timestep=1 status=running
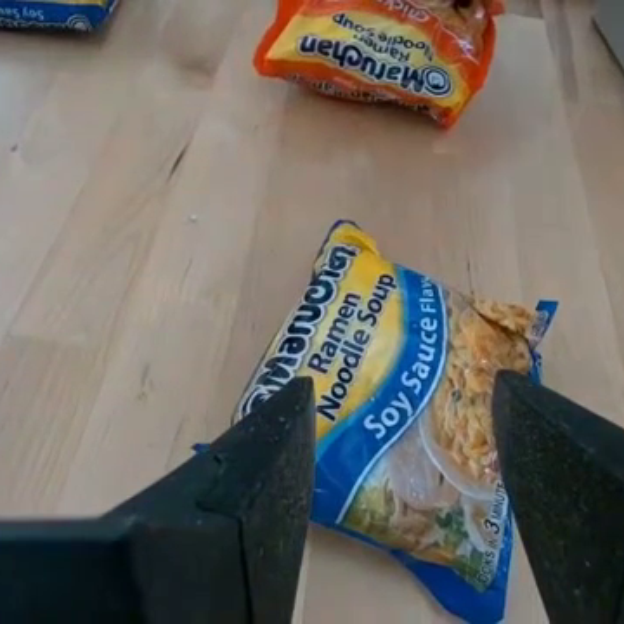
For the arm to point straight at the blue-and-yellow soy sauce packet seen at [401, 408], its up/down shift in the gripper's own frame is 5.2 cm down.
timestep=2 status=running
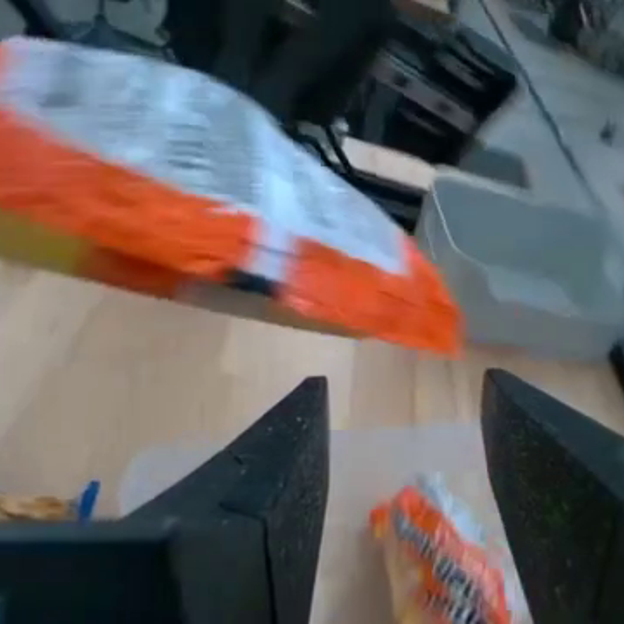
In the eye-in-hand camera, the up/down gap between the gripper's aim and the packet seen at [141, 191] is 4.1 cm up.
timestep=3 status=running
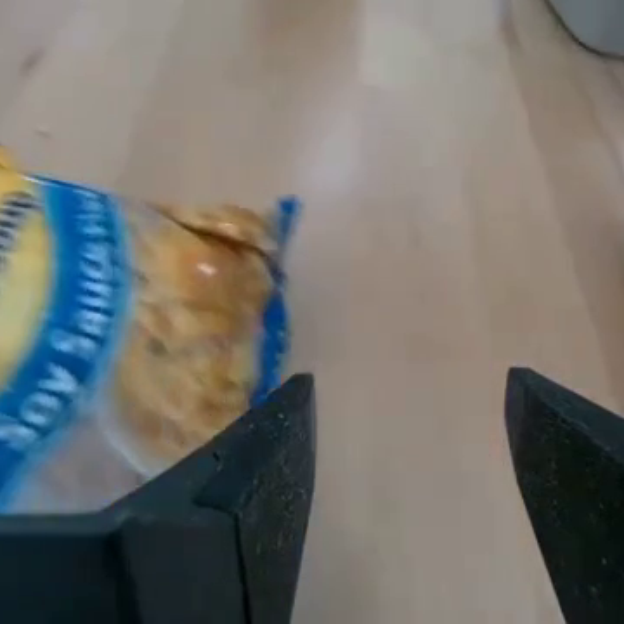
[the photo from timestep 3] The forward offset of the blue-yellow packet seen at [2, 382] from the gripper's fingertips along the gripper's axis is 1.3 cm.
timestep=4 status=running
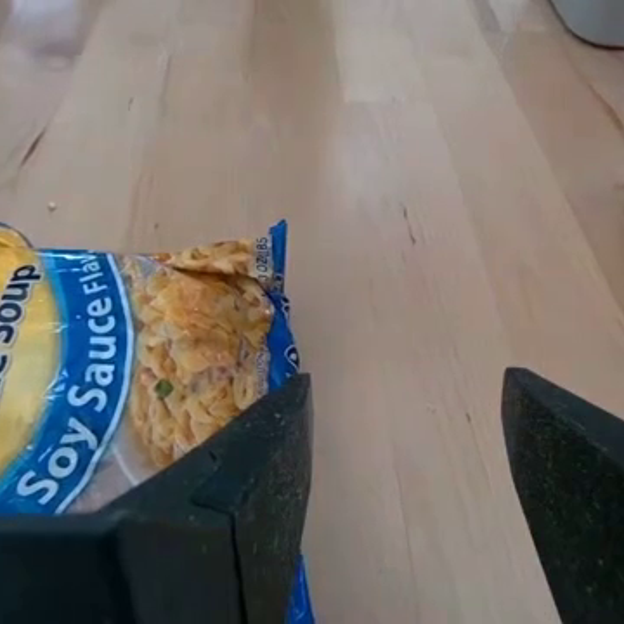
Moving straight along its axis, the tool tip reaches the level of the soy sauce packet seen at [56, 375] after 3.1 cm.
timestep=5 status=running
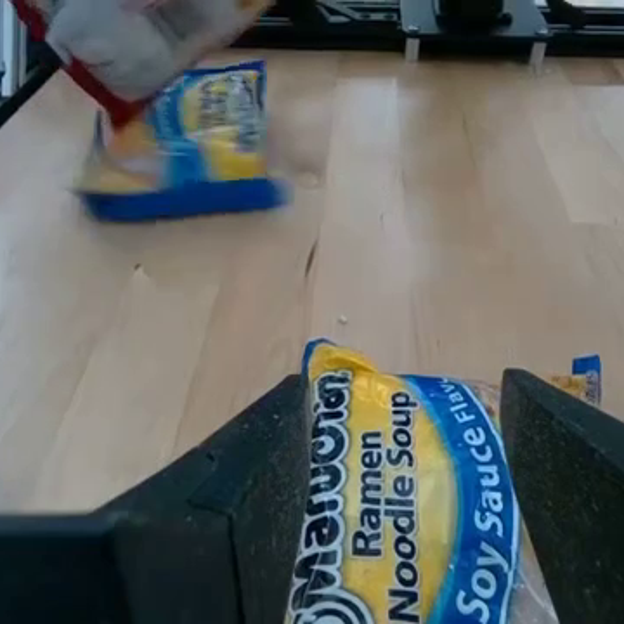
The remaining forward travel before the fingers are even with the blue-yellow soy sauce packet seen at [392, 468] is 4.5 cm.
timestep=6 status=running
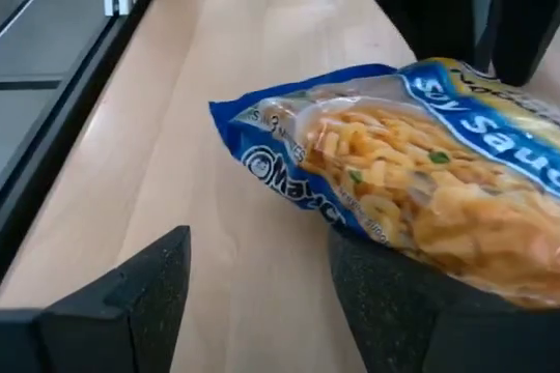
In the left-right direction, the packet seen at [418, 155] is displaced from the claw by 3.6 cm right.
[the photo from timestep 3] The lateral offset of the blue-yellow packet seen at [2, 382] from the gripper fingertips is 8.6 cm left.
